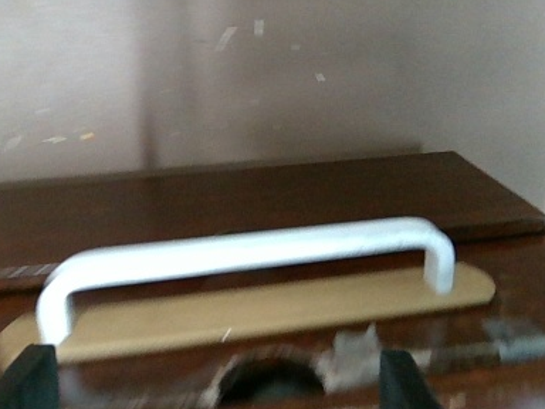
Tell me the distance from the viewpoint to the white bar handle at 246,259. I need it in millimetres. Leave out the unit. 215
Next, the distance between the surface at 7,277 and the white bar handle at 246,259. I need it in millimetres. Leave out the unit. 107
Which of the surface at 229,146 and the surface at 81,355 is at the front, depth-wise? surface at 81,355
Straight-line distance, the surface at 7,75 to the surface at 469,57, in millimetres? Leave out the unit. 286
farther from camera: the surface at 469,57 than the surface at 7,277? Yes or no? Yes.
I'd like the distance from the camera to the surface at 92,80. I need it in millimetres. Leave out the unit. 317
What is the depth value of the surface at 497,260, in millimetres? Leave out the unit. 260
